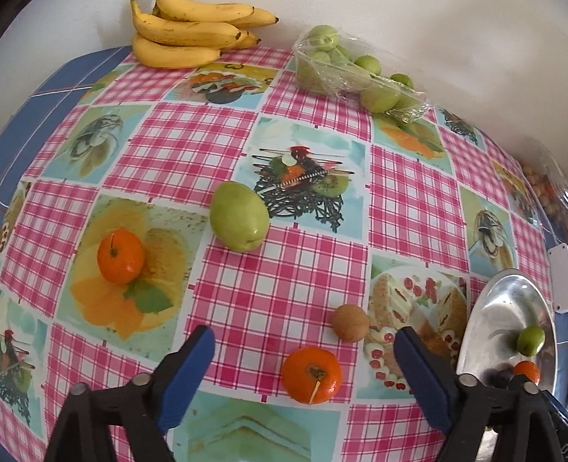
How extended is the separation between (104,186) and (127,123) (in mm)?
87

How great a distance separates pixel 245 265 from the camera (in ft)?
0.58

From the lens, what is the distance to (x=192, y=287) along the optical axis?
163 mm

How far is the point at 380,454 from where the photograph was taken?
0.12m

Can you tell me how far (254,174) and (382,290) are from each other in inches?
5.67

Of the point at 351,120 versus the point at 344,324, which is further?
the point at 351,120

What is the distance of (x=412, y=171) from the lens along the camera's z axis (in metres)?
0.24

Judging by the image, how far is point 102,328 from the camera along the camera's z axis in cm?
13.8

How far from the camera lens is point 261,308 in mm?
164

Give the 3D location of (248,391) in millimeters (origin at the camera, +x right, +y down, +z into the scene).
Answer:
(-25, 103, 137)

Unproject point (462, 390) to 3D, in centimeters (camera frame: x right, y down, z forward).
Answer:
(5.9, 5.2, 5.4)

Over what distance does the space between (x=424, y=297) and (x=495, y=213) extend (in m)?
0.20

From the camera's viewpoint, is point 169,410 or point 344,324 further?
point 344,324

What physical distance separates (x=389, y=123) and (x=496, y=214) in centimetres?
19.3

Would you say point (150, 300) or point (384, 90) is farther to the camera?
point (384, 90)

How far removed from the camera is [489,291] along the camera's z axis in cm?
15.9

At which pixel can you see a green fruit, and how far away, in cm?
(239,216), 15.4 cm

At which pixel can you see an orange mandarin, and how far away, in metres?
[312,374], 0.120 metres

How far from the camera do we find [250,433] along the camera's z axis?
0.403ft

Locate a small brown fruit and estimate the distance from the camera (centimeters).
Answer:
[350, 322], 14.7 centimeters
